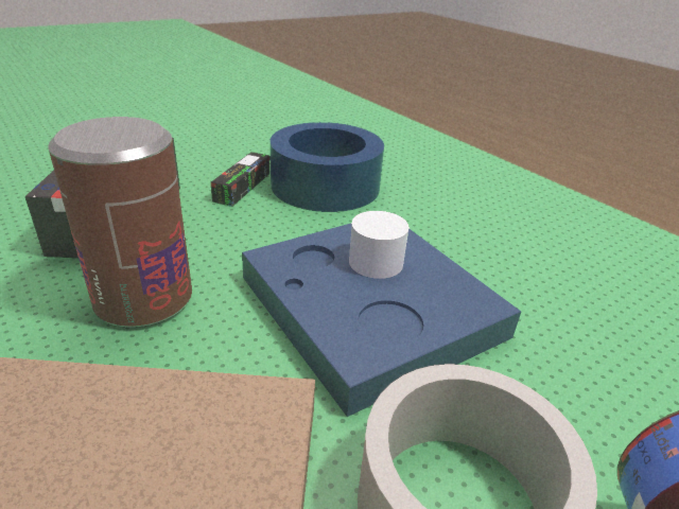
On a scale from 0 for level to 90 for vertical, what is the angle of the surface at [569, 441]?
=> 1 degree
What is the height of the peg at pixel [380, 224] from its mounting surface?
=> 3.2 centimetres
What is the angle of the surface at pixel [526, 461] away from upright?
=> 0 degrees
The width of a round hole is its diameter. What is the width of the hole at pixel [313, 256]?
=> 3.1 centimetres
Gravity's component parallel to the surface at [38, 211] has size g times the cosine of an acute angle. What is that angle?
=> 0 degrees
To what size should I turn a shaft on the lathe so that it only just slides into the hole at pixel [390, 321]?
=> 4.1 centimetres
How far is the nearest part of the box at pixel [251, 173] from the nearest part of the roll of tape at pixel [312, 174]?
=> 0.7 centimetres
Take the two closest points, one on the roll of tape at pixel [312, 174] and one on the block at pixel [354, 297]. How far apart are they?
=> 5.4 centimetres
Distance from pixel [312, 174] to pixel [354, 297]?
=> 16.4 centimetres
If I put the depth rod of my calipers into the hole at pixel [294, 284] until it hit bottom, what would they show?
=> 0.4 centimetres
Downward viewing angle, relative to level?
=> 34 degrees
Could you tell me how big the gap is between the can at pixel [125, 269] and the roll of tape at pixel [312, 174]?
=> 14.3 centimetres
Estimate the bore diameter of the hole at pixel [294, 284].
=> 1.3 centimetres
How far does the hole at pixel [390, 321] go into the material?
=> 0.3 centimetres
